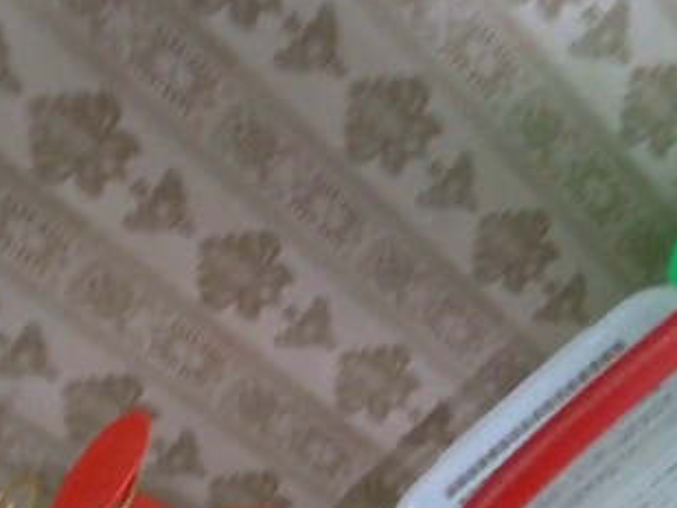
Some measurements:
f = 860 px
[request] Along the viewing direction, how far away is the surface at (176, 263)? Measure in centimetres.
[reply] About 57.3cm.
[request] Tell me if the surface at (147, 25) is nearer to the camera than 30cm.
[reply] No.
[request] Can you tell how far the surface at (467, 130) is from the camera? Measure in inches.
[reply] About 22.7in.
